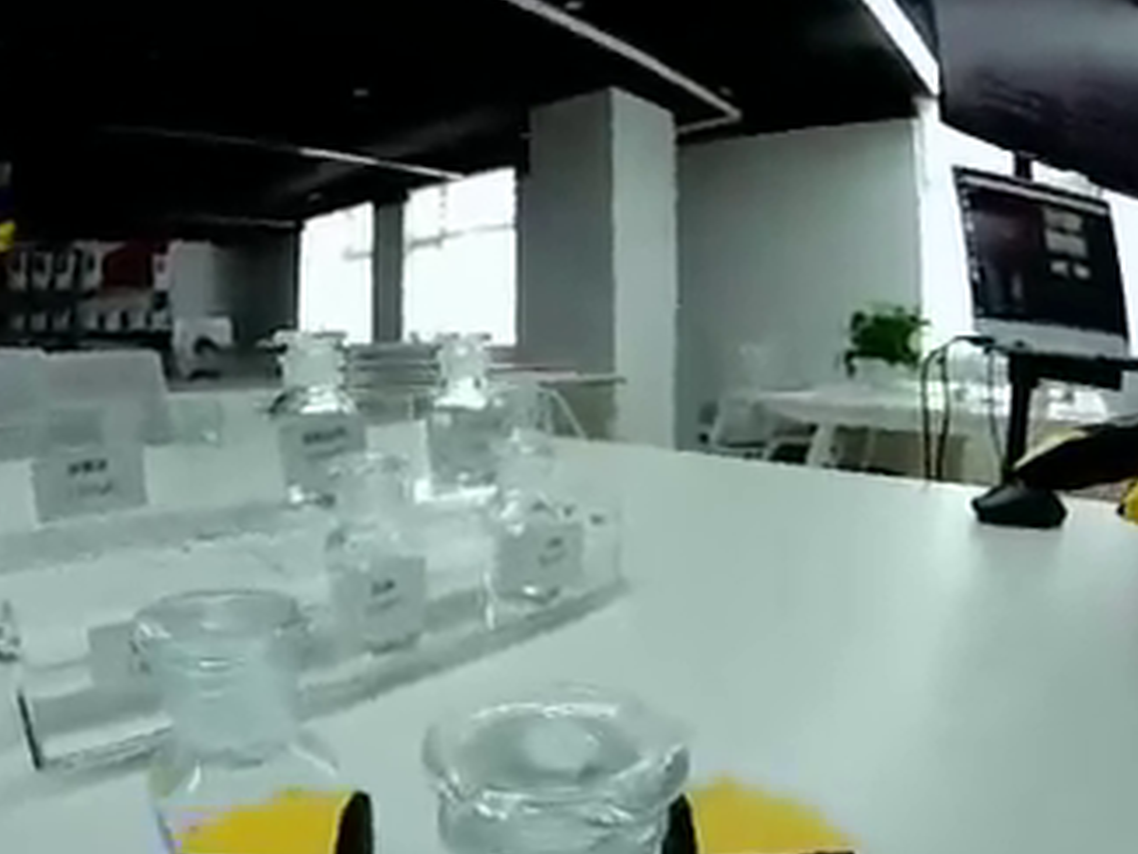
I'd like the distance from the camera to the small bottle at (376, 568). 12.7 inches.
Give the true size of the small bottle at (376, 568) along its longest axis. 3.6 inches.
